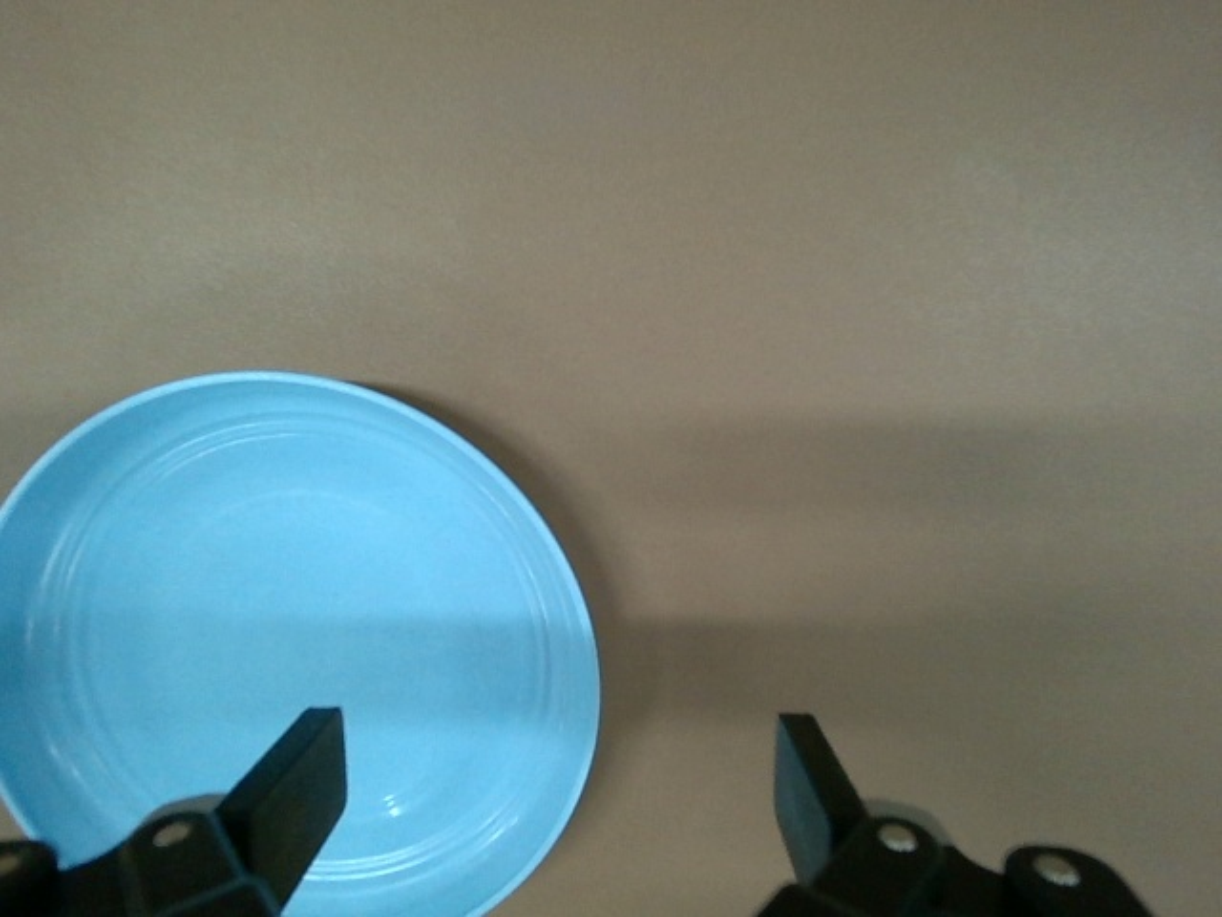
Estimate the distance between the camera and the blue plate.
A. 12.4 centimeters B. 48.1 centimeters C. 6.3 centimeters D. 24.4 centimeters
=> D.
